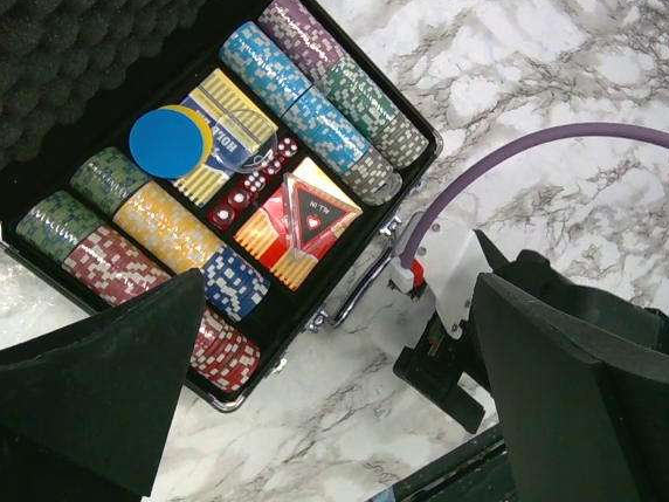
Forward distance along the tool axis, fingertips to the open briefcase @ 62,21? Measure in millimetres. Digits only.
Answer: 138
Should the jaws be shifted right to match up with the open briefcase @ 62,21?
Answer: Nope
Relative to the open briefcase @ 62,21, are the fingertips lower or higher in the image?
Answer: Lower
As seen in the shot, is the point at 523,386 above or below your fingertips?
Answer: Below
